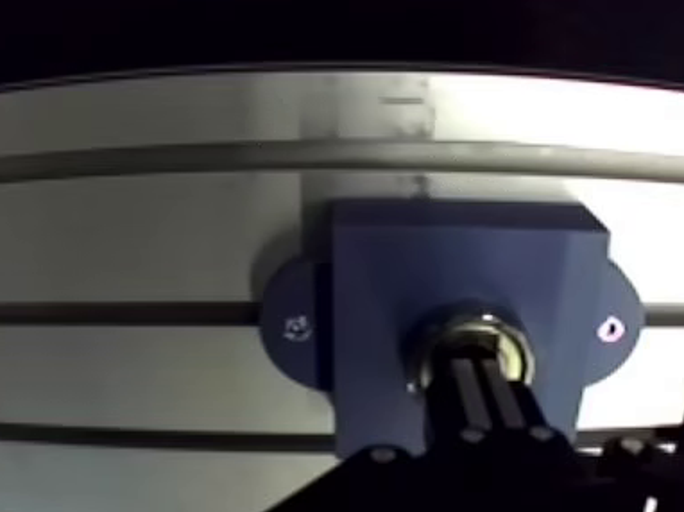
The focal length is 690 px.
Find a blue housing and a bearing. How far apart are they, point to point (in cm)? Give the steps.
Blue housing: pixel (448, 264), depth ~ 17.9 cm
Bearing: pixel (466, 328), depth ~ 17.9 cm
Gap across the image ~ 1.8 cm
Depth gap = 17.9 - 17.9 = 0.0 cm
Straight-line distance = sqrt(gap across the image**2 + depth gap**2) = sqrt(1.8**2 + 0.0**2) = 1.8 cm
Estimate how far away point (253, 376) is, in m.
0.222
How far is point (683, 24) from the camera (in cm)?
17.4
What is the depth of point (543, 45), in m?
0.179
